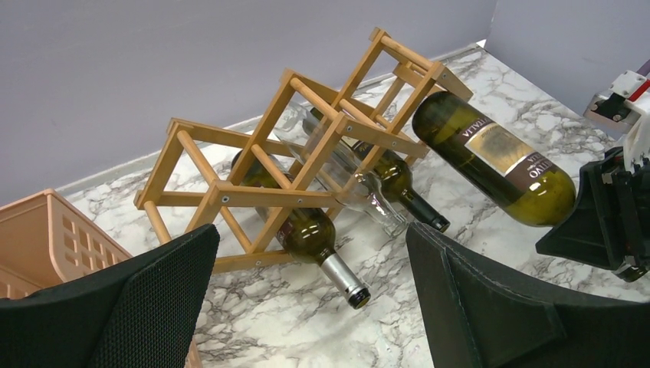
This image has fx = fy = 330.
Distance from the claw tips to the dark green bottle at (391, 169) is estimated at 0.352 m.
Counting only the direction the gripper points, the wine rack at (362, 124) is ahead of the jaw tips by 0.213 m.
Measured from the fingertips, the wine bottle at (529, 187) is 0.302 m away.
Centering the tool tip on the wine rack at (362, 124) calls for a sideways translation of 0.047 m to the right.
